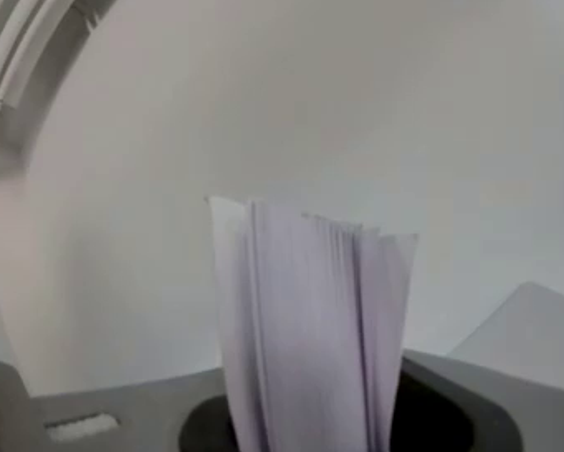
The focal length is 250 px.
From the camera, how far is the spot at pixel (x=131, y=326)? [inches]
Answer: Around 28.8 in.
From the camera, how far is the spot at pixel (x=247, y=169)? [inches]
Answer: Around 22.2 in.
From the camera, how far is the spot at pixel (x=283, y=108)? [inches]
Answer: Around 20.8 in.
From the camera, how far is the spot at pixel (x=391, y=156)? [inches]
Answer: Around 17.5 in.
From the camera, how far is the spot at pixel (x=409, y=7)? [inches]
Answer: Around 16.0 in.
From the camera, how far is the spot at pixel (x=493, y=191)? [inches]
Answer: Around 14.2 in.
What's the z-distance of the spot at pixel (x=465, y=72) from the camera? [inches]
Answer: Around 14.5 in.
